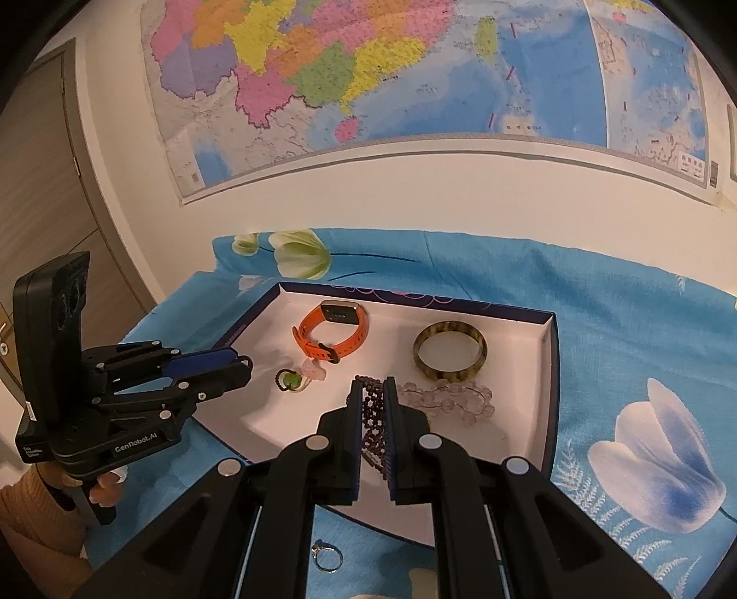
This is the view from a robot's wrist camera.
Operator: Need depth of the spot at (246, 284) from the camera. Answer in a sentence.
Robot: From where the picture was taken, the spot at (246, 284) is about 0.41 m away.
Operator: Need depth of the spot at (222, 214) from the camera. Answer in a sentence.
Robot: From where the picture was taken, the spot at (222, 214) is about 0.49 m away.
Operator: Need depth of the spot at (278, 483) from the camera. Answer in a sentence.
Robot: From where the picture was taken, the spot at (278, 483) is about 0.06 m away.
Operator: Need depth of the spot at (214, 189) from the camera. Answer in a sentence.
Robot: From where the picture was taken, the spot at (214, 189) is about 0.45 m away.
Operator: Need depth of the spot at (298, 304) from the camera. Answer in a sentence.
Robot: From where the picture was taken, the spot at (298, 304) is about 0.33 m away.
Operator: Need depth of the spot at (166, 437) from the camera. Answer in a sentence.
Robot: From where the picture was taken, the spot at (166, 437) is about 0.11 m away.
